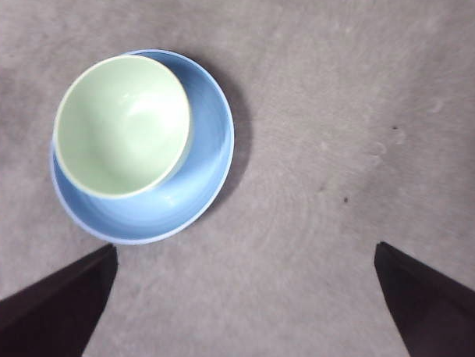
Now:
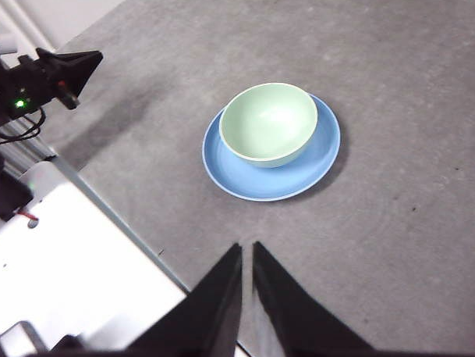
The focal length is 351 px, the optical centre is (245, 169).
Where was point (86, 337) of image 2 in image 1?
out of view
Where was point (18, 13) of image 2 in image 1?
out of view
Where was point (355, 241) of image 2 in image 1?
[280, 262]
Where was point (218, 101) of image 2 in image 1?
[61, 85]
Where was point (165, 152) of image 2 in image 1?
[14, 184]
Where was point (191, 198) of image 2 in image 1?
[66, 244]
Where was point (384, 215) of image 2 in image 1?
[311, 217]
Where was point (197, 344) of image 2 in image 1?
on the gripper
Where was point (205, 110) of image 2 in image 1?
[48, 104]
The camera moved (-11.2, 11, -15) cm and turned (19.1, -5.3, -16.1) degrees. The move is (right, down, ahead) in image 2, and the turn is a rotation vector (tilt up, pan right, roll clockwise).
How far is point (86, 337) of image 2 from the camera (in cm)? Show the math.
Same point in image 1: out of view, so can't triangulate
Estimated depth ≈ 43.2 cm
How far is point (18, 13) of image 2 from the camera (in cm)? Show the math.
Same point in image 1: out of view, so can't triangulate
Estimated depth ≈ 123.6 cm
